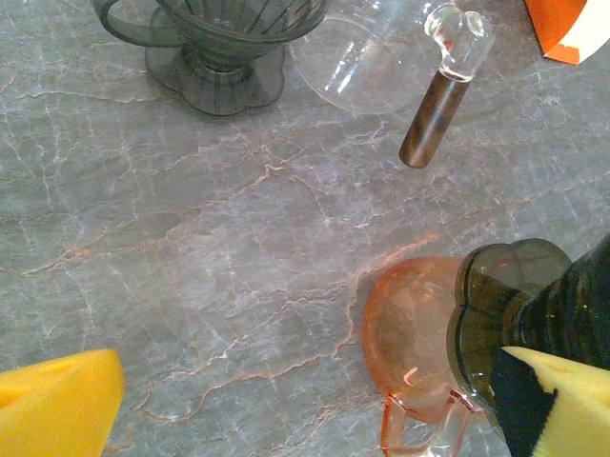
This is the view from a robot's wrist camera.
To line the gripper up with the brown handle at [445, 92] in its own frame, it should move 8.0 cm right and 4.9 cm up.
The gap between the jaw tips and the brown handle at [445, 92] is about 18.6 cm.
